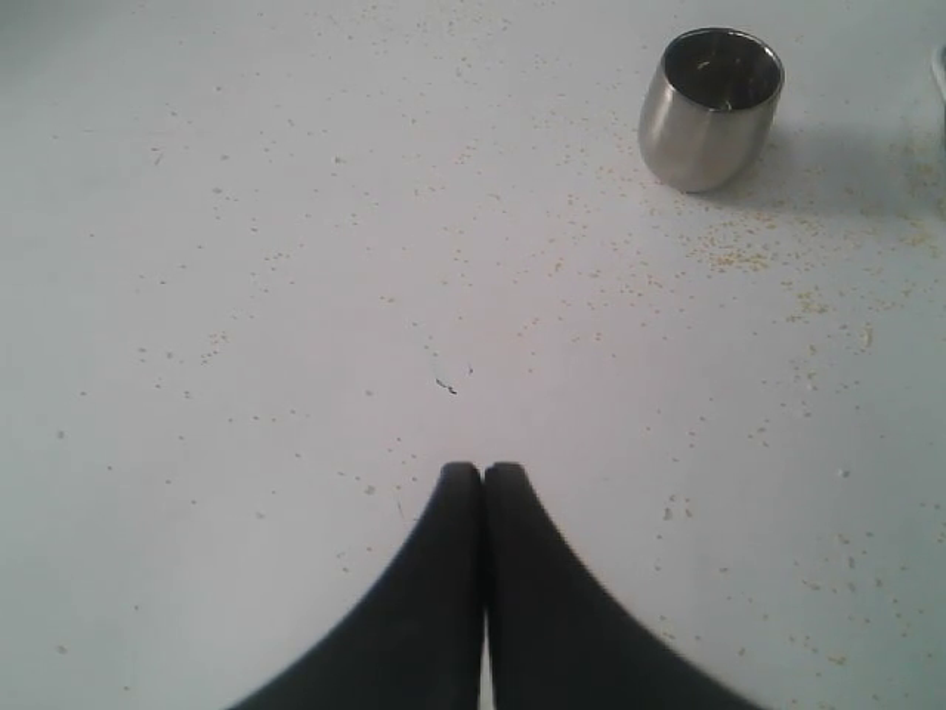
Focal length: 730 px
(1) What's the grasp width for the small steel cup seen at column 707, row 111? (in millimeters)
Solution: Close to 69 millimeters.
